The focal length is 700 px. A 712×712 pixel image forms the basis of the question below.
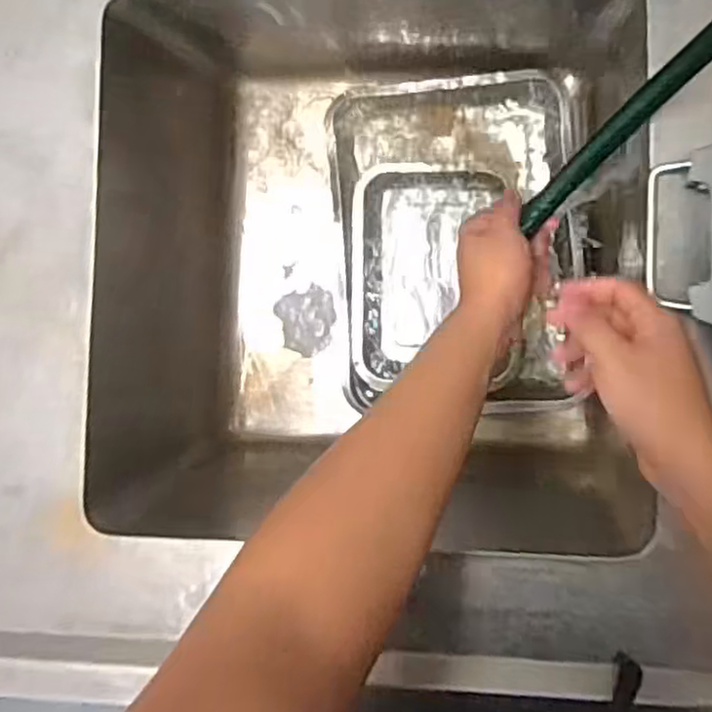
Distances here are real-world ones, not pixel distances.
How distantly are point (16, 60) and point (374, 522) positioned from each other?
0.502 meters

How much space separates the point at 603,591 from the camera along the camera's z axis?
561 mm

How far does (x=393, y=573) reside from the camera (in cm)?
41.9

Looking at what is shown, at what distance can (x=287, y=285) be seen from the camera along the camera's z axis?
891 mm

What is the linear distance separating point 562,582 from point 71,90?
0.560 m

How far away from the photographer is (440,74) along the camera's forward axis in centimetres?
78.8

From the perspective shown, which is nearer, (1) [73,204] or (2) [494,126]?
(1) [73,204]

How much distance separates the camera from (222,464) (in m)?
0.856

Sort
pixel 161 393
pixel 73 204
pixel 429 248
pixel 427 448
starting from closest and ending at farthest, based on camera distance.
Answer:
pixel 427 448
pixel 73 204
pixel 161 393
pixel 429 248

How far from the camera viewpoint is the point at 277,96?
851mm

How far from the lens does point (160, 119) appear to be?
27.03 inches

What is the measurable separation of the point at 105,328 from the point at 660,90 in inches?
19.46

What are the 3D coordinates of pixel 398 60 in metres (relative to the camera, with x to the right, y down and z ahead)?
(0.047, -0.331, 0.731)

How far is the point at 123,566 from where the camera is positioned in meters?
0.650

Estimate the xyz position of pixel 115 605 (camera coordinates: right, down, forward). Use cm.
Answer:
(-19.2, 19.0, 64.8)

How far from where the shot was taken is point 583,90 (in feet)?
2.495

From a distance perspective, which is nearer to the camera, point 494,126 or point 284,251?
point 494,126

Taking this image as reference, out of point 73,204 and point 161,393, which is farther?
point 161,393

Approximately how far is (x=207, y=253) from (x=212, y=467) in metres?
0.239

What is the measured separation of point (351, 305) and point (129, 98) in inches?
13.33

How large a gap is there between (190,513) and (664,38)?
25.48 inches

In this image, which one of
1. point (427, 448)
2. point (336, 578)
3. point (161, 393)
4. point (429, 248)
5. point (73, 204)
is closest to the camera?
point (336, 578)

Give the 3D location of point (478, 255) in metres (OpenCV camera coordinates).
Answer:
(0.098, -0.083, 0.545)
